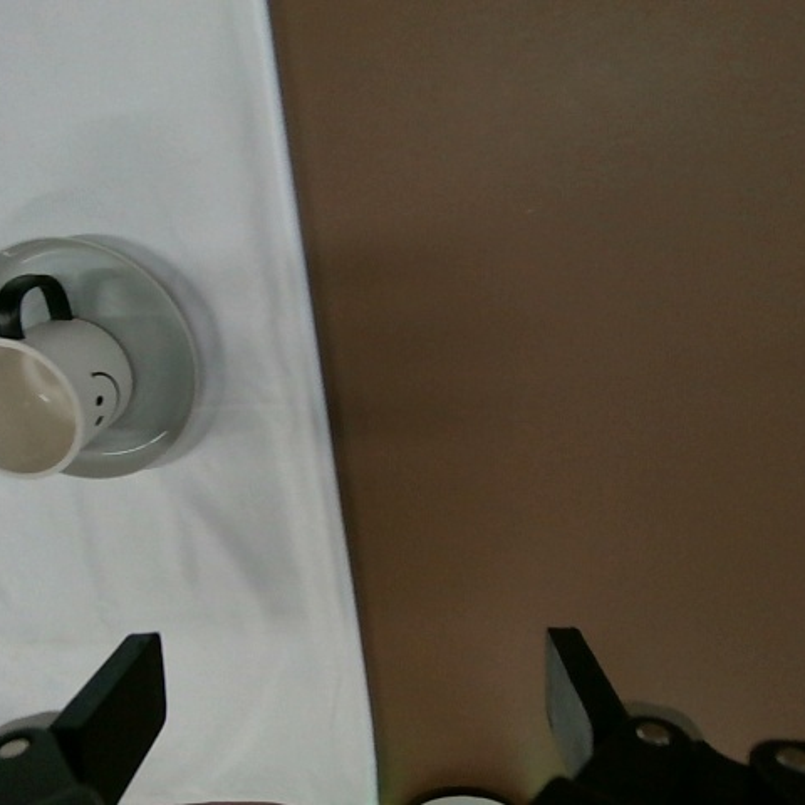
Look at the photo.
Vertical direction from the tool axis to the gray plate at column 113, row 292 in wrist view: up
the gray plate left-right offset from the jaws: left by 19 cm
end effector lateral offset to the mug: left by 27 cm
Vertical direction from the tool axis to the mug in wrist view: up
